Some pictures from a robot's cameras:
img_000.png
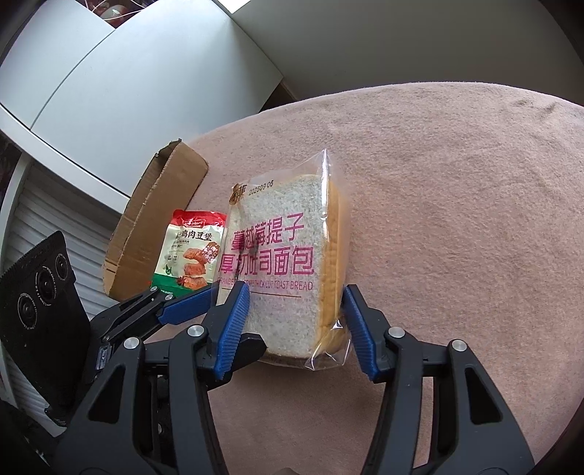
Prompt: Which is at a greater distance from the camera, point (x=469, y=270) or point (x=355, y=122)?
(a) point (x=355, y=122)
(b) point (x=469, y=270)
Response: a

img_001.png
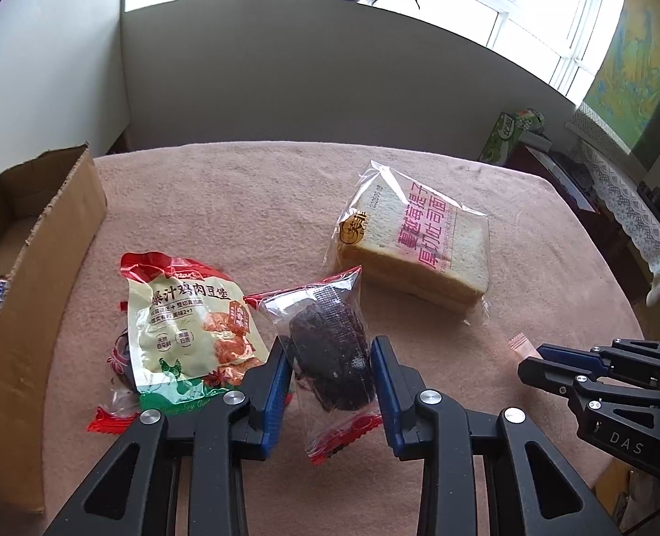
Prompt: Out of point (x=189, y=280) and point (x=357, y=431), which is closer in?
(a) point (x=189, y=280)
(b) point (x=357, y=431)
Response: b

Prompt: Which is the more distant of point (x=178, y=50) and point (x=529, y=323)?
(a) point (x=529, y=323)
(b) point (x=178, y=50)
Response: b

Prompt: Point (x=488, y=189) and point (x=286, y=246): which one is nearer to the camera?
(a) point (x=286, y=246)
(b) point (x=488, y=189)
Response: a

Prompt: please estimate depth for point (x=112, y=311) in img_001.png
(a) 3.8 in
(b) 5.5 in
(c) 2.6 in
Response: b

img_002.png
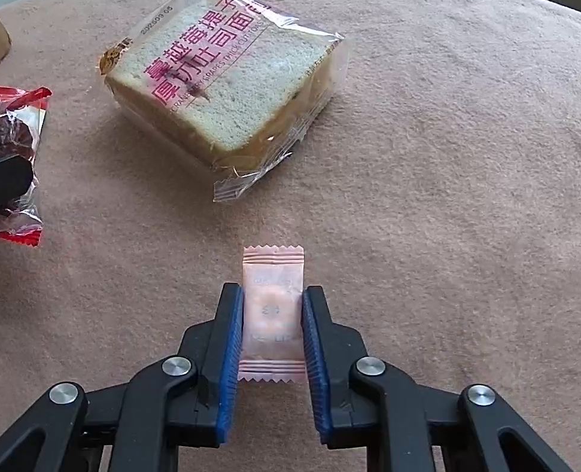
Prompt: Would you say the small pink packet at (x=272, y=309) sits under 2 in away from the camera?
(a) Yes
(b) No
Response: b

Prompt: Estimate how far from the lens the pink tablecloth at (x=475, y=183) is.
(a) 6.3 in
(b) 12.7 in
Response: a

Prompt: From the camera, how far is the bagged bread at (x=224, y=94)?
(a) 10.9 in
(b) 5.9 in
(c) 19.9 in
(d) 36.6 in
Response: b

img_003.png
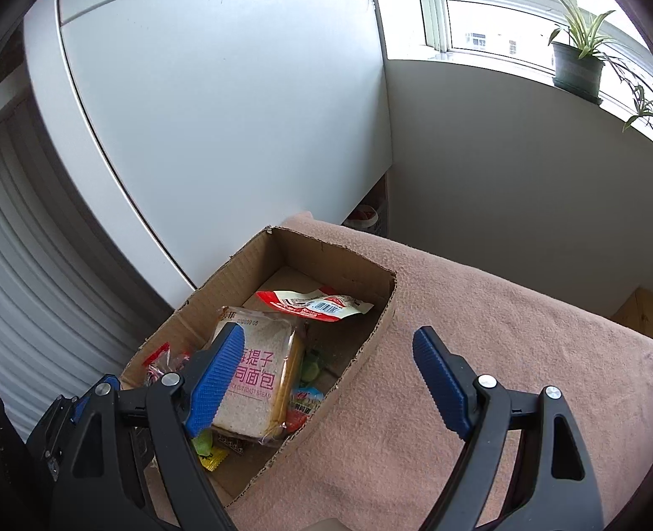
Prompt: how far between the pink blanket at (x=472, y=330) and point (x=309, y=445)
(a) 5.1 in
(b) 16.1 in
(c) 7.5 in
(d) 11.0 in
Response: c

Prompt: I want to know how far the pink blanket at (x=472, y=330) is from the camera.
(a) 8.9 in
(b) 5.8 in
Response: a

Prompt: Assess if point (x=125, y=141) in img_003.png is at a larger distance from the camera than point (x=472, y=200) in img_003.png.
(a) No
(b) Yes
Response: a

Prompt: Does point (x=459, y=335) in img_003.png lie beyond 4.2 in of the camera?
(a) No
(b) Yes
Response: b

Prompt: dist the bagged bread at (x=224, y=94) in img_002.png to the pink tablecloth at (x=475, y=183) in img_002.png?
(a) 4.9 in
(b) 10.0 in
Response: a

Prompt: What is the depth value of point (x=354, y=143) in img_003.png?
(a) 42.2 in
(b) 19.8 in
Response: b

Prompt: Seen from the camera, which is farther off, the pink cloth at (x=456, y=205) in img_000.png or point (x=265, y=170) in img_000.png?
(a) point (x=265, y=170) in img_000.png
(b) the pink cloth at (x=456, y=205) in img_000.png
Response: a

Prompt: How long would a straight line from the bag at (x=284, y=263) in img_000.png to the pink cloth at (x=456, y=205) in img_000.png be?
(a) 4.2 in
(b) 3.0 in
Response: a

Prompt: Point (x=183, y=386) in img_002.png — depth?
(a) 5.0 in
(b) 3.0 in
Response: b

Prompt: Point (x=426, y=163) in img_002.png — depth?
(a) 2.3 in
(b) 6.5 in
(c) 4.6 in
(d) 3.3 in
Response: b

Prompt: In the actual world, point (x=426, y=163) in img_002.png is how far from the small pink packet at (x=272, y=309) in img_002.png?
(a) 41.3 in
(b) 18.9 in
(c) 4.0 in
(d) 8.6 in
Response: c

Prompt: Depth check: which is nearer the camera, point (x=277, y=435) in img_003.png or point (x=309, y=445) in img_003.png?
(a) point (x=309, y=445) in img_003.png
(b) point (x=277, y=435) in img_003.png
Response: b

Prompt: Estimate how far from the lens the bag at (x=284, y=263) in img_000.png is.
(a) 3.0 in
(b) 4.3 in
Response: b

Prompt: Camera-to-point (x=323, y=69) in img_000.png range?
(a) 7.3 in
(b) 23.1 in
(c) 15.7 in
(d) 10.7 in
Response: b

